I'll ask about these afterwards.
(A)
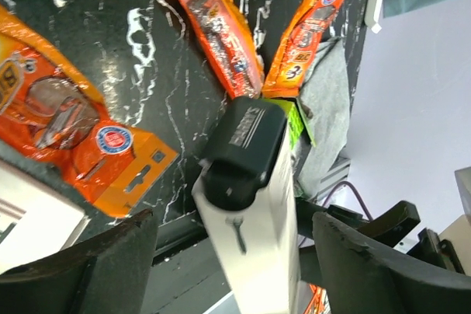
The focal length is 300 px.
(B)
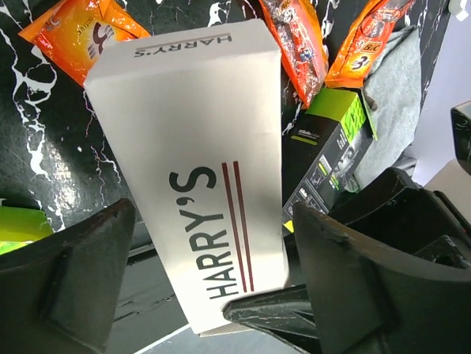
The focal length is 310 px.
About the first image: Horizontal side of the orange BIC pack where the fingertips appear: right
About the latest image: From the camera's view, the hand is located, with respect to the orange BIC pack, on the right.
